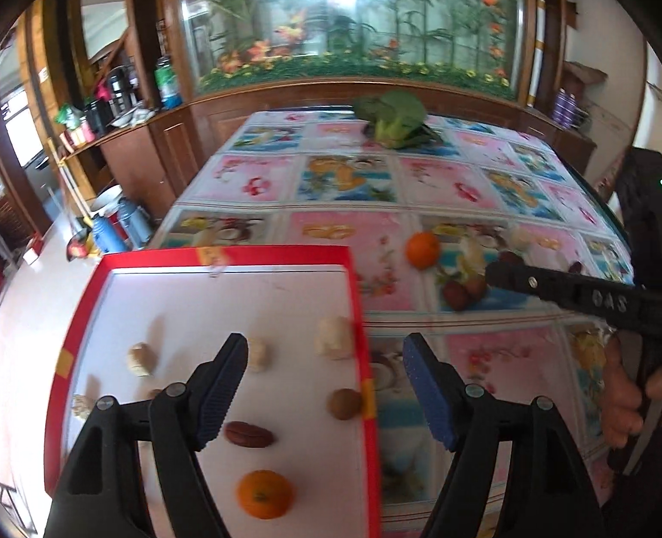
Query: How much distance separates the camera from the brown round fruit at [345, 404]? I need it in inches.
Result: Estimated at 6 inches.
Query: Is it the case that the green leafy vegetable at [396, 116] is closer to the camera than the dark date at [248, 434]? Yes or no?
Result: no
Query: For point [233, 367] and the red-rimmed white tray at [352, 298], which is farther from the camera?
Result: That would be the red-rimmed white tray at [352, 298].
Query: What distance is point [265, 204] from the camera at? I need it in inches.
Result: Depth: 12 inches.
Query: Please tell me the depth of point [216, 128] as seen from the camera. I need it in inches.
Result: 45 inches, roughly.
Query: Can you measure the red-rimmed white tray at [352, 298] to the brown round fruit at [345, 404]? I need it in inches.
Result: I'd say 3 inches.
Query: Which is further into the scene, point [440, 311] or point [135, 133]?
Result: Point [135, 133] is more distant.
